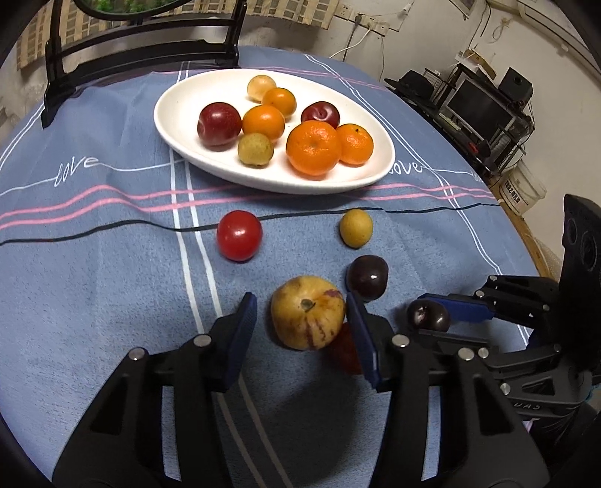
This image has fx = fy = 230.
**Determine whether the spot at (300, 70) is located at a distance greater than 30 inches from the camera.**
no

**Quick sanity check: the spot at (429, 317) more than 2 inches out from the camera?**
yes

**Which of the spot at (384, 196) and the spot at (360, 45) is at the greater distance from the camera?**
spot at (360, 45)

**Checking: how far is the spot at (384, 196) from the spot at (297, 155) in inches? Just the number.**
4.1

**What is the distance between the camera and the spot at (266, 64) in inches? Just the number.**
14.0

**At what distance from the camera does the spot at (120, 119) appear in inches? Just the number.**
6.9

